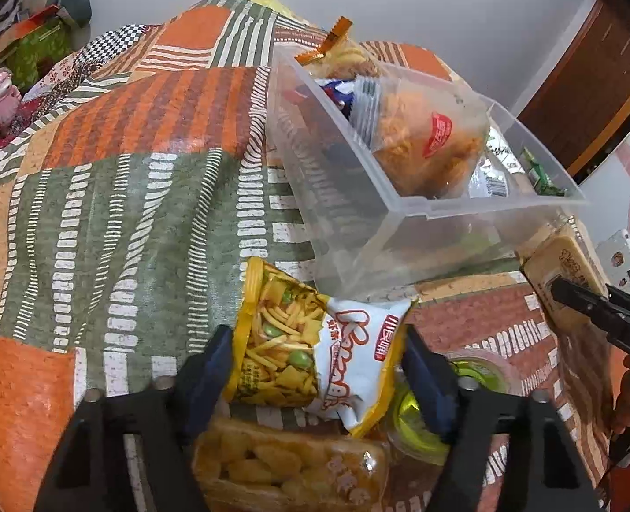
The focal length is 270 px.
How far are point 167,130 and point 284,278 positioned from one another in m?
0.139

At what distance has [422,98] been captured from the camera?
93mm

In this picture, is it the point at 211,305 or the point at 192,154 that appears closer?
the point at 211,305

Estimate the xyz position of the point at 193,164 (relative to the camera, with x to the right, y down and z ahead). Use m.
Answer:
(-0.075, -0.057, 0.148)

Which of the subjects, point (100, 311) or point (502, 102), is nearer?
point (100, 311)

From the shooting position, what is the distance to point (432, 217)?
0.073 meters

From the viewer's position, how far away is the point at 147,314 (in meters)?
0.104

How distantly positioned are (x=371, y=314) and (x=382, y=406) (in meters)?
0.038

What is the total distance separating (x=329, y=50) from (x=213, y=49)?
0.358 metres

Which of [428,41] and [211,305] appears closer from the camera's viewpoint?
[211,305]

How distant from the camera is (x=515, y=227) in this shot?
0.402 feet

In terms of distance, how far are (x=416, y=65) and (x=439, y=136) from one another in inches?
23.36

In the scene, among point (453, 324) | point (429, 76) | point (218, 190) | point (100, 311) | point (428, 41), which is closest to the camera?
point (100, 311)

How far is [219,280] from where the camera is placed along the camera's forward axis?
133mm

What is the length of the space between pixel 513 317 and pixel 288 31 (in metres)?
0.564

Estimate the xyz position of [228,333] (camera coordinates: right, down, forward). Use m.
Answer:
(-0.032, 0.029, 0.095)

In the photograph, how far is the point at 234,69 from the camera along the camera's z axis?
0.691 ft

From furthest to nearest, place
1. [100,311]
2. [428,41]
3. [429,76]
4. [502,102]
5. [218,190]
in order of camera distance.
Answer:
[502,102] > [428,41] > [429,76] > [218,190] > [100,311]

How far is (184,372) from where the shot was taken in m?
0.073

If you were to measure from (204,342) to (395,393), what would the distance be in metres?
0.088

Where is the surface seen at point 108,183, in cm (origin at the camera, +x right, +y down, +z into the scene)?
(-13.0, -4.6, 12.9)

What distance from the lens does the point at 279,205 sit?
6.52 inches

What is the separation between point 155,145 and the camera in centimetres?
14.5
